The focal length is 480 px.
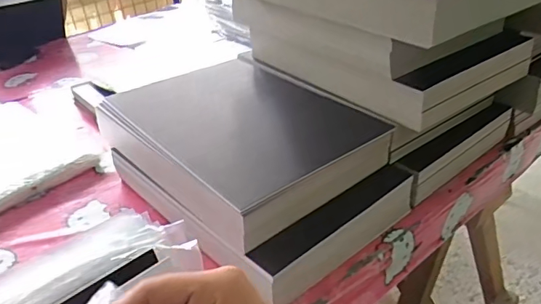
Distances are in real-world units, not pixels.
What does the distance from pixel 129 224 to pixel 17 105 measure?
0.823 m

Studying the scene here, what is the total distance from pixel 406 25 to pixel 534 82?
0.321 meters

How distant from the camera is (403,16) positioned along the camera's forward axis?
0.583m

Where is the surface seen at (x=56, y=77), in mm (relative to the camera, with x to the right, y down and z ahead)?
(-532, -185, 1198)

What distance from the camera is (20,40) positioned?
137.8 cm

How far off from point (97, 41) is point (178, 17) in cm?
24.8

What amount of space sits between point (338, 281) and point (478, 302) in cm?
119.3

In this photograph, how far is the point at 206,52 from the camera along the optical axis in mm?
1212

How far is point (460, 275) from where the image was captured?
1658 millimetres

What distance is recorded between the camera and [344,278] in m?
0.583

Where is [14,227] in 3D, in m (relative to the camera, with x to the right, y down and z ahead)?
(-0.370, 0.109, 0.697)

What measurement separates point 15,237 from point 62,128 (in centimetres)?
34.3

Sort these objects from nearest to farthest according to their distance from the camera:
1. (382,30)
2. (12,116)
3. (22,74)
(382,30) < (12,116) < (22,74)

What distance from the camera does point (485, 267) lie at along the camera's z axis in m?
1.233

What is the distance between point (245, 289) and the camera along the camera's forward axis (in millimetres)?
245

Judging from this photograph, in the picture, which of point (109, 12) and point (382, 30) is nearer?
point (382, 30)

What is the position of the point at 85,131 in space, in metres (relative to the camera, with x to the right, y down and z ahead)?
(-0.367, -0.041, 0.955)

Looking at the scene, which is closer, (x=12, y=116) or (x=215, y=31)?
(x=12, y=116)

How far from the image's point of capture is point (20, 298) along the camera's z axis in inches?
13.10

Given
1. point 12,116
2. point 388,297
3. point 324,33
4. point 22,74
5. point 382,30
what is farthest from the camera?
point 388,297

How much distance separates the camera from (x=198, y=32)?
131.6cm

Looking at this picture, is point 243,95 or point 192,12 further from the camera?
point 192,12

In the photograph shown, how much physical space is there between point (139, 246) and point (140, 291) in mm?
142
